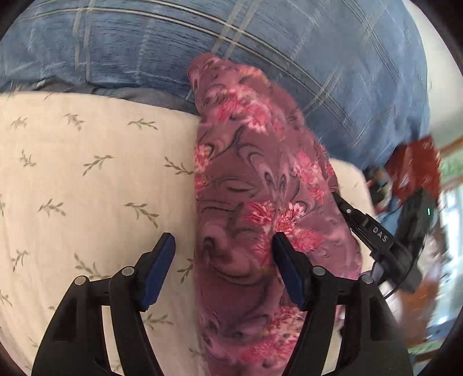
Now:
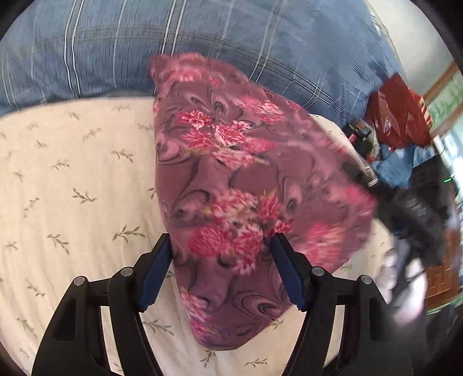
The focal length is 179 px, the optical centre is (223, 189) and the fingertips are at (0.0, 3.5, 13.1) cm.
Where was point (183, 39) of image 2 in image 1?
[245, 42]
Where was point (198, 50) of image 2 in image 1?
[259, 64]
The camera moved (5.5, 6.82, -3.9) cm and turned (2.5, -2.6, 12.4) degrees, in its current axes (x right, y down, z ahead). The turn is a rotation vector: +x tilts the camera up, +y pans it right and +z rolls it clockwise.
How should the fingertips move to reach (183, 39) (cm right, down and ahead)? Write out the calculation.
Same point in image 1: (245, 42)
Lens distortion: too large to triangulate
Estimated depth ≈ 18.7 cm
Right of the camera ≈ -5.9 cm
Down from the camera ≈ -22.1 cm
From the fingertips = (right, down, depth) - fingertips = (-5.9, -22.1, 18.7) - (0.0, 3.5, 13.1) = (-5.9, -25.6, 5.6) cm
Between the fingers? no
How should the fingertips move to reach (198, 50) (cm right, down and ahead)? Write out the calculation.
Same point in image 1: (259, 64)
Lens distortion: too large to triangulate
Estimated depth ≈ 20.9 cm
Right of the camera ≈ -3.8 cm
Down from the camera ≈ -21.3 cm
From the fingertips = (right, down, depth) - fingertips = (-3.8, -21.3, 20.9) - (0.0, 3.5, 13.1) = (-3.8, -24.8, 7.8) cm
Between the fingers? no
